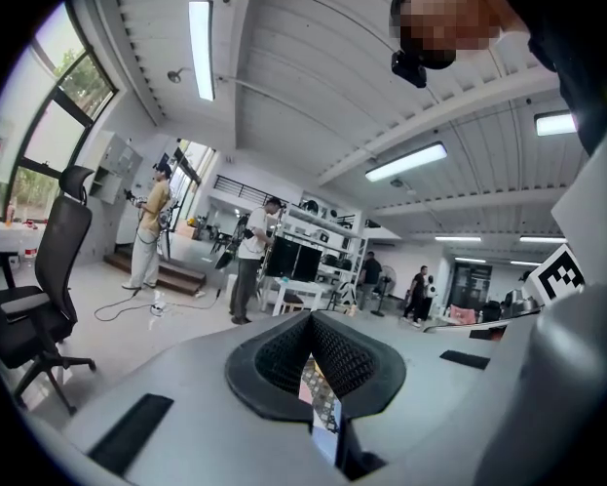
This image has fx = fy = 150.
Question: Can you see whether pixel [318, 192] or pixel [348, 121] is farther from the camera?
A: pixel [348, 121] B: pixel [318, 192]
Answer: B

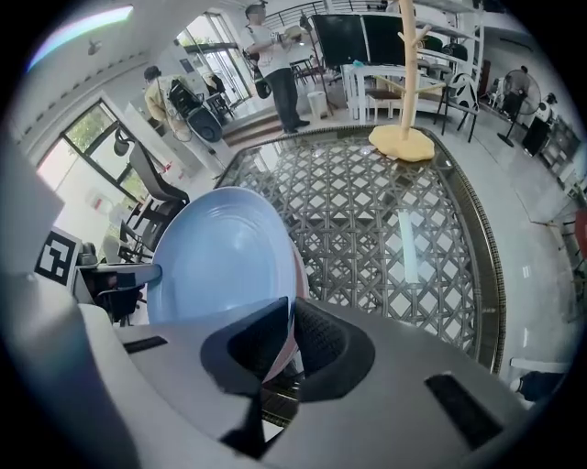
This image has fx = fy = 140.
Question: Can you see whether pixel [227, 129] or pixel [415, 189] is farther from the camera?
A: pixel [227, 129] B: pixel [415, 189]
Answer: A

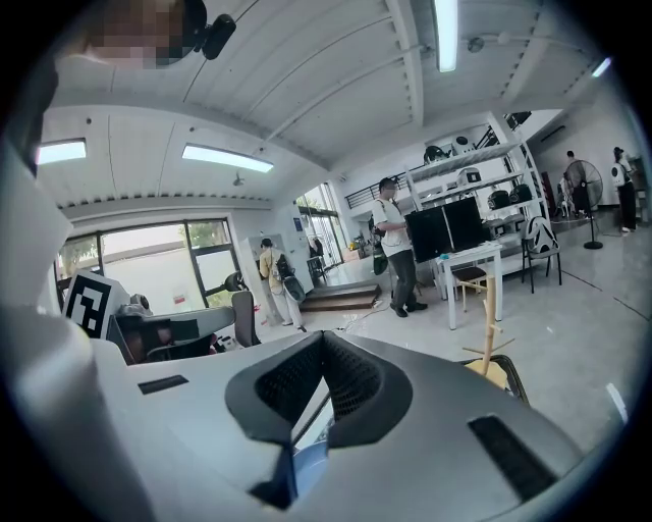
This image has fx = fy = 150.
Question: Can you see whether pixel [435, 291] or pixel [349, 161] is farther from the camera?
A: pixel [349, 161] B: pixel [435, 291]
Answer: A

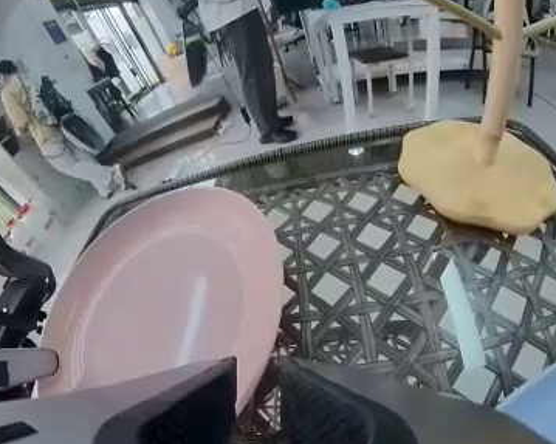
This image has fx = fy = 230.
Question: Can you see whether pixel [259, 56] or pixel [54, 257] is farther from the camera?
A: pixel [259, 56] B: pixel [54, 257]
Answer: B

